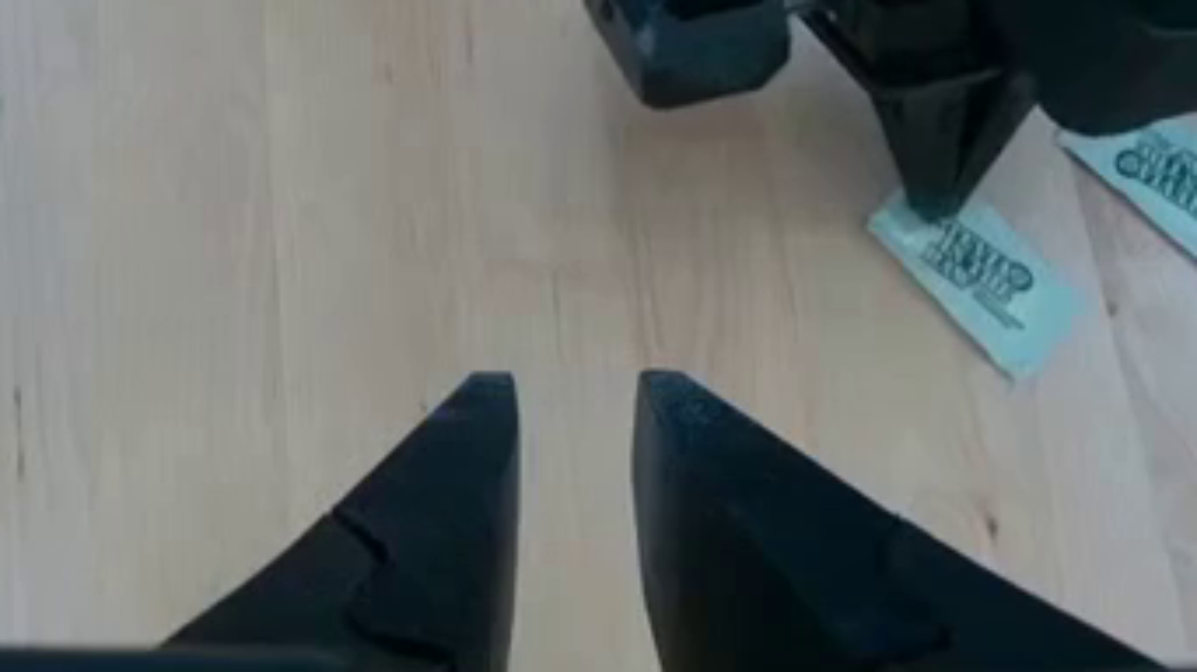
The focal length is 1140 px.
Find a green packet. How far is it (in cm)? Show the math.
Location: (967, 257)
Edge pixels: (930, 221), (1053, 345)
Size in pixels = √((1053 - 930)² + (345 - 221)²) = 175 px
Physical size ≈ 4.8 cm
Depth = focal length × physical size / size in pixels = 1140 × 4.8 / 175 = 31.3 cm
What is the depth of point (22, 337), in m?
0.289
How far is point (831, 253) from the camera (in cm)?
31.8
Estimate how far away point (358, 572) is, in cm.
6.6
